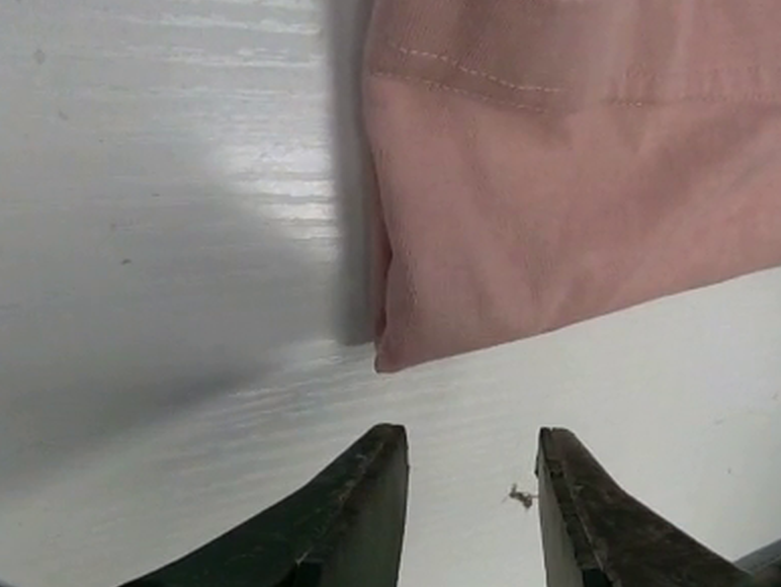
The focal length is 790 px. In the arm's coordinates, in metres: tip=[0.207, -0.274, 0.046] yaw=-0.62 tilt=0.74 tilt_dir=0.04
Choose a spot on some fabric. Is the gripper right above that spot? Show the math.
Fabric: at (654, 79)
Spot straight below the gripper: (386, 376)
Gap right in the picture: about 0.068 m
Gap up in the picture: about 0.057 m
Picture right, in the arm's axes = (cos(yaw), sin(yaw)) = (cos(-0.62), sin(-0.62)) = (0.814, -0.581)
Picture up, in the arm's axes = (-sin(yaw), cos(yaw)) = (0.581, 0.814)
Move = gap right * picture right + gap up * picture up = 0.068 * (0.814, -0.581) + 0.057 * (0.581, 0.814) = (0.088, 0.007) m
New position = tip + move = (0.207, -0.274) + (0.088, 0.007) = (0.295, -0.267) m
Length of the move = sqrt(0.088^2 + 0.007^2) = 0.088 m
Lined up (within 0.02 m)? 0.088 >= 0.02, so no
